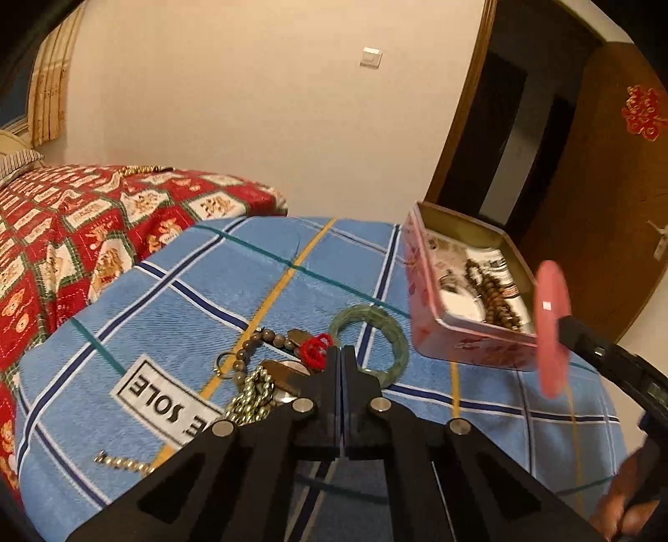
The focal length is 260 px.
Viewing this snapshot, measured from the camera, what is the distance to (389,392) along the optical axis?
156mm

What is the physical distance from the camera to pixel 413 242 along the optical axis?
25.3 cm

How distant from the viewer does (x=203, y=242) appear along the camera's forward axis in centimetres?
20.7

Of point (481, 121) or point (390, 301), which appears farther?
point (481, 121)

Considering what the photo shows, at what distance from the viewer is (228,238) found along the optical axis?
0.721ft

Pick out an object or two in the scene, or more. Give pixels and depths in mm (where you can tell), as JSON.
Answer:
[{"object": "tin", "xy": [421, 283], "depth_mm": 204}, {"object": "wooden door", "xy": [605, 187]}, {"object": "red patterned quilt", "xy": [75, 221]}, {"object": "gold chain", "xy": [250, 396]}, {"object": "blue checked cloth", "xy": [208, 283], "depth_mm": 179}, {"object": "red knot", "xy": [315, 348], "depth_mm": 152}]

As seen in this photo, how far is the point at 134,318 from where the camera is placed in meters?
0.131

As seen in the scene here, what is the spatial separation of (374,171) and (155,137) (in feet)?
4.370

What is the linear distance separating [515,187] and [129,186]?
3.314 meters

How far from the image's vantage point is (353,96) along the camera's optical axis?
0.915 m

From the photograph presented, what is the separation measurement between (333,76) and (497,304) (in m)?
1.167

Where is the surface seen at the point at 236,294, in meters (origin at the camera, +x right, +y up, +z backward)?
(-0.075, -0.005, -0.181)

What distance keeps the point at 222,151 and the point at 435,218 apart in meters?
1.269

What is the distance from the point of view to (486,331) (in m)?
0.164

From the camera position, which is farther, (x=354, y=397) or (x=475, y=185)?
(x=475, y=185)

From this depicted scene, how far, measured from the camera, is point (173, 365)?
0.127m

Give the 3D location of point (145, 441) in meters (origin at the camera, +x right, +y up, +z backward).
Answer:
(-0.100, -0.081, -0.088)

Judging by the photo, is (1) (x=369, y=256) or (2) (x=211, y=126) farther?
(2) (x=211, y=126)
